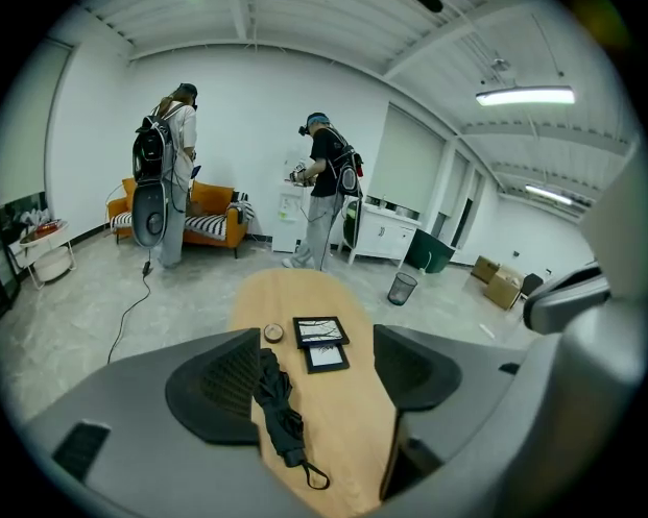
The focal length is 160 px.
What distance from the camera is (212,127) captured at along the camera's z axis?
4.088 feet

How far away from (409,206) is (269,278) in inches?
113.89

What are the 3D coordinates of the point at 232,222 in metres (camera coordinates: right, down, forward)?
(-0.846, -0.337, 1.308)

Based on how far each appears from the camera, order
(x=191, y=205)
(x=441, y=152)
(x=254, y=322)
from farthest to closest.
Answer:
1. (x=441, y=152)
2. (x=191, y=205)
3. (x=254, y=322)

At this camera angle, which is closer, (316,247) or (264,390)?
(264,390)

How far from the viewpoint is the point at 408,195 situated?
2516mm

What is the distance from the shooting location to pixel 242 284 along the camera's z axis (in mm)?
568

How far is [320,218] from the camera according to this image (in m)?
1.229

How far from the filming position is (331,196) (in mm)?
1158

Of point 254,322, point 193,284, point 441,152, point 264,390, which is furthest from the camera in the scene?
point 441,152

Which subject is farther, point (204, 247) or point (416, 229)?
point (416, 229)

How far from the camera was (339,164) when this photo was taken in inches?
41.67

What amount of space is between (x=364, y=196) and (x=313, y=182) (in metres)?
1.212

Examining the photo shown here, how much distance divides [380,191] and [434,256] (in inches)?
53.47

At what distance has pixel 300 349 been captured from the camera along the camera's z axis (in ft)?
1.269

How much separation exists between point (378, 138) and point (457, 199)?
257.2cm

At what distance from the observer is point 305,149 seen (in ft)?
5.003

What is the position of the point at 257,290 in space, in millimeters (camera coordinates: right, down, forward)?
(-251, 119, 560)

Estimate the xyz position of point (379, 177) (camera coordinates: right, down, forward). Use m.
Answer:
(0.863, -1.263, 2.213)

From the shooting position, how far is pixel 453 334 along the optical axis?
1.162m

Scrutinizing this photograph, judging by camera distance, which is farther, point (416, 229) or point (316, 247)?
point (416, 229)

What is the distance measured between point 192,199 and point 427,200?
3.798 meters

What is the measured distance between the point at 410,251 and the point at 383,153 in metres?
1.668
